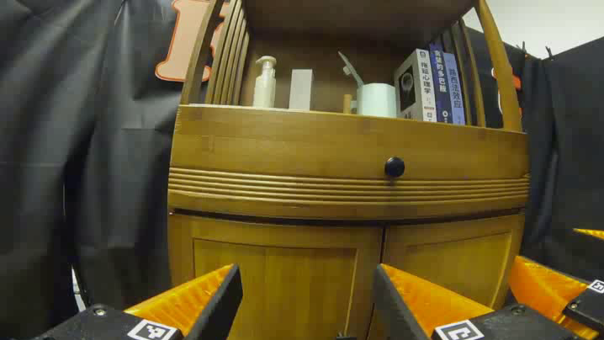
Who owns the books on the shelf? The photo doesn't show who owns the books, so I can't tell.
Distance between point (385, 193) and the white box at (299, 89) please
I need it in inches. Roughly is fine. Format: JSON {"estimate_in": 15}
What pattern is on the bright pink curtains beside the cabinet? The curtains beside the cabinet are dark, not bright pink.
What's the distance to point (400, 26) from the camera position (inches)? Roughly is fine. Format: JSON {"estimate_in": 22}
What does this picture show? A wooden cabinet with a drawer and doors stands in front of dark curtains, with a pump bottle, a white box, a cup and books on its shelf and a gripper's orange fingers in the foreground.
